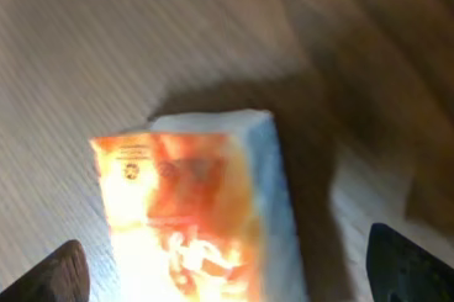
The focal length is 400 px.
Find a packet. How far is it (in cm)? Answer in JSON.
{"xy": [190, 171], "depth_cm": 9.8}
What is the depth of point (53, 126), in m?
0.164
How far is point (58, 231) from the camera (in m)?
0.174
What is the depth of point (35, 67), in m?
0.164
